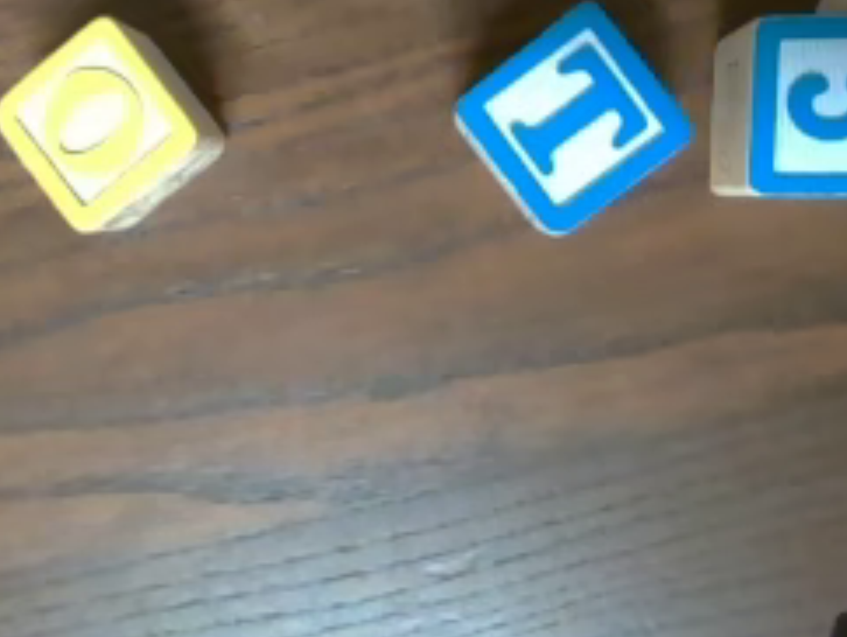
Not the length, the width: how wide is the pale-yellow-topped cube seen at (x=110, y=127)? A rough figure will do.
Something like 3 cm.
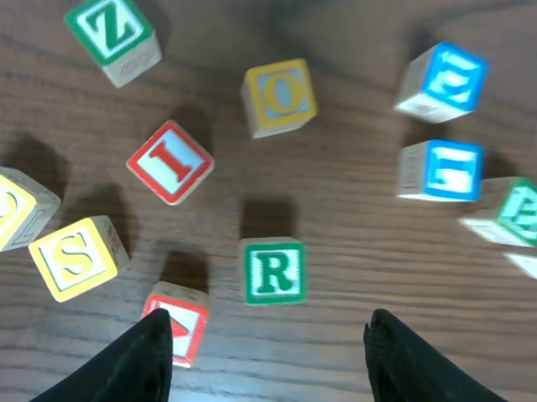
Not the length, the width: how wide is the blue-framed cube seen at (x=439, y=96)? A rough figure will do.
Something like 4 cm.
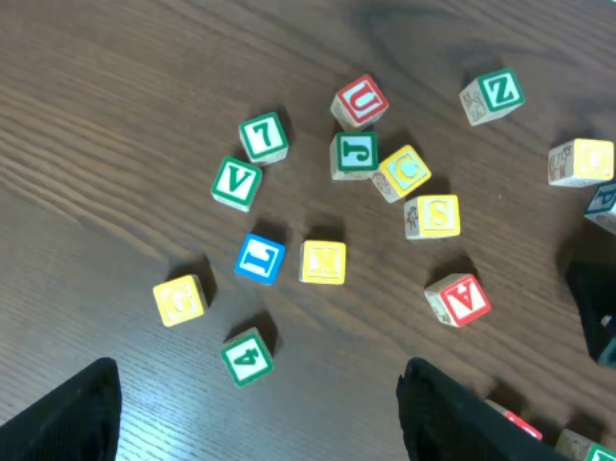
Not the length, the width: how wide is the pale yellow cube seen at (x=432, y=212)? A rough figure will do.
Something like 4 cm.
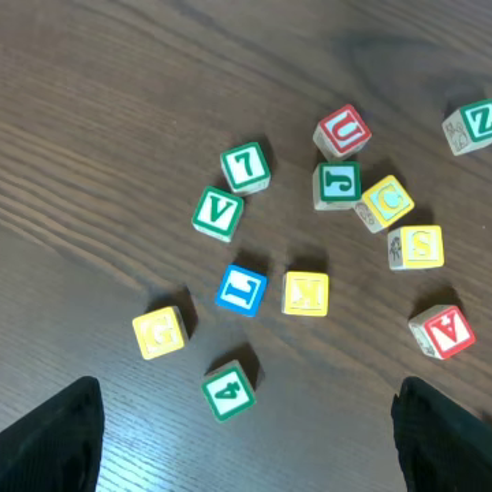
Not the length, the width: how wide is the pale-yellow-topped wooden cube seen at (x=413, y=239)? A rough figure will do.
Something like 4 cm.
